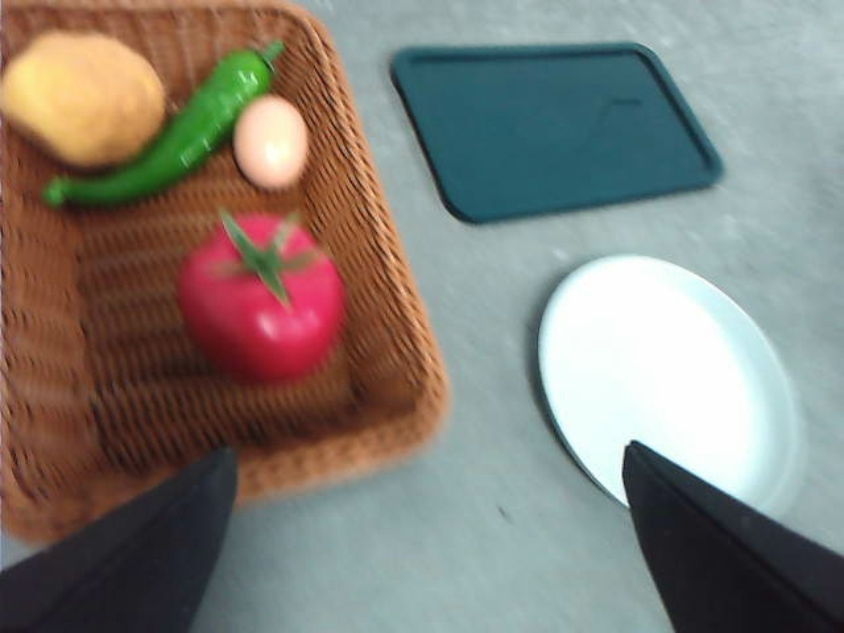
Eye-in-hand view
If an object sitting exactly at the photo's centre swapped places with the egg @ (271,144), which way would that object move, left or right?
Answer:
left
Suppose a check flags an error unless the egg @ (271,144) sits right of the gripper from the camera's view. Would the check pass?
Answer:
no
